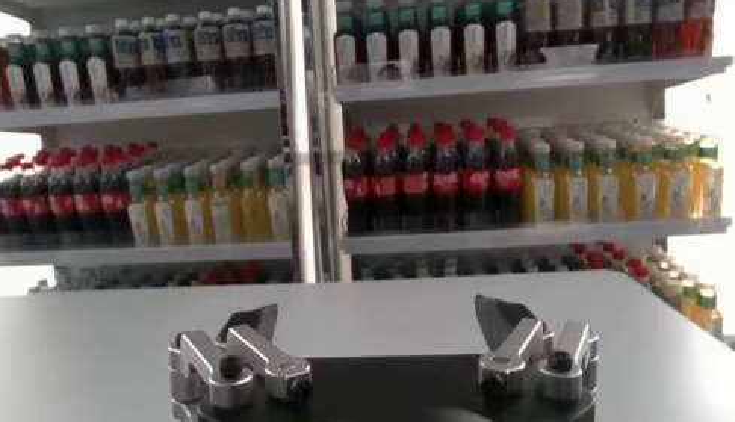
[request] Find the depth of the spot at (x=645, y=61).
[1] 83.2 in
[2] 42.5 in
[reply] [2] 42.5 in
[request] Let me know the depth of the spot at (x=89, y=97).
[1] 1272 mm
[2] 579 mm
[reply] [1] 1272 mm
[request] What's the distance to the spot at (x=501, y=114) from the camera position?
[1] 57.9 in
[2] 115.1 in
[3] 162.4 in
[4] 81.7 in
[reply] [1] 57.9 in
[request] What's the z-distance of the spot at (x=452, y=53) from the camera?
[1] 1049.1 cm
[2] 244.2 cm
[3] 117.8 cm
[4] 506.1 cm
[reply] [3] 117.8 cm
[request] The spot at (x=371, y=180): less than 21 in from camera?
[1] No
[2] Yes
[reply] [1] No
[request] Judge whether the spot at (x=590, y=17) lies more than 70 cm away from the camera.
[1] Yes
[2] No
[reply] [1] Yes
